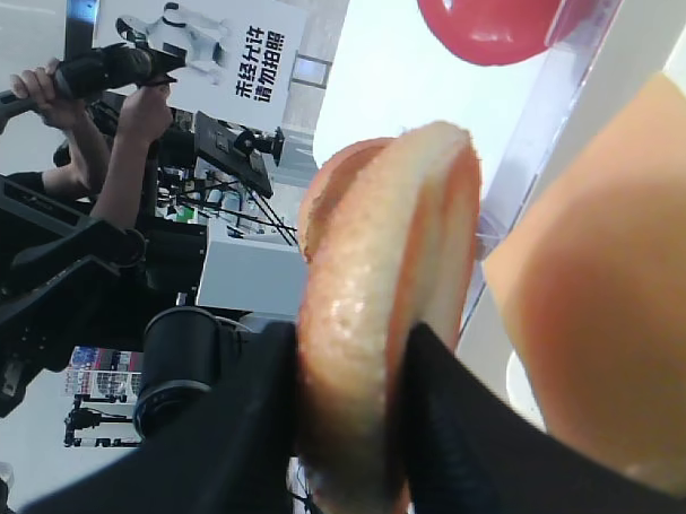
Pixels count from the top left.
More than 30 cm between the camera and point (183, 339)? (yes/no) yes
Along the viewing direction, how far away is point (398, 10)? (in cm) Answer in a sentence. The image puts point (398, 10) at a depth of 48.5 cm.
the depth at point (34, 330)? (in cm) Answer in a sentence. The distance between the lens and point (34, 330) is 35.3 cm.
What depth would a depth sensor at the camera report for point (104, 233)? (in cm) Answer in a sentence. The distance between the lens and point (104, 233) is 38.4 cm.
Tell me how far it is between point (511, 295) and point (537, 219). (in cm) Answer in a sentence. The 3D distance between point (511, 295) and point (537, 219) comes to 2.6 cm.
